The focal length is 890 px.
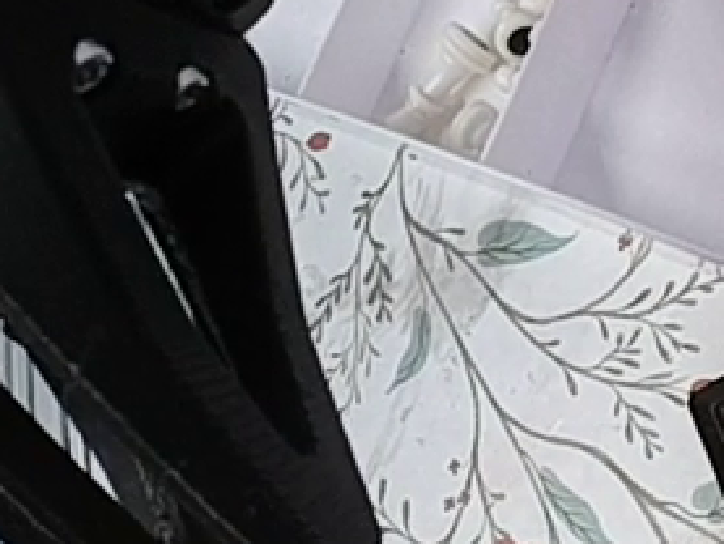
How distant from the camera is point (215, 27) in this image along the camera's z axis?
12.2cm

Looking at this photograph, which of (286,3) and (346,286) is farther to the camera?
(286,3)

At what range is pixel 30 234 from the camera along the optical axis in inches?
3.25

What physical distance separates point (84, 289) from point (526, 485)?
0.167m

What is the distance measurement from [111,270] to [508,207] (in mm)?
183

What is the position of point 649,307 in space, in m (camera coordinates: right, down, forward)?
(0.072, 0.009, 0.216)

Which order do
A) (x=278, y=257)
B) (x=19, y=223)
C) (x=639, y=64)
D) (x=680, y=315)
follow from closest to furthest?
(x=19, y=223)
(x=278, y=257)
(x=680, y=315)
(x=639, y=64)

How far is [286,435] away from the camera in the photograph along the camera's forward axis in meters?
0.103

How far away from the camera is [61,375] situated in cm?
8.8

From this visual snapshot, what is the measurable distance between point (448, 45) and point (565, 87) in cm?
4.4

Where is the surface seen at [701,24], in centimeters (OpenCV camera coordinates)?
(9.2, -6.5, 22.2)

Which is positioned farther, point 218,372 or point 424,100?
point 424,100

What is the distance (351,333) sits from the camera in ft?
0.922

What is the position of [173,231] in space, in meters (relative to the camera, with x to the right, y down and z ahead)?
(-0.025, -0.005, 0.119)

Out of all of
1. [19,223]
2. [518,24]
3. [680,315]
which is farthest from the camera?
[518,24]

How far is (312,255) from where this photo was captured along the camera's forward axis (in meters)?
0.302

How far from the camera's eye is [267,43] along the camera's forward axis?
34.8cm

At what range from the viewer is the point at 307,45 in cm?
33.0

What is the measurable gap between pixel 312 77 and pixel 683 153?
0.120 meters

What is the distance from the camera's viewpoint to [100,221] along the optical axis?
84 mm

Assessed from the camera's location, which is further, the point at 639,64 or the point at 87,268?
the point at 639,64

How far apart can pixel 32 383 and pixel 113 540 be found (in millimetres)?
341
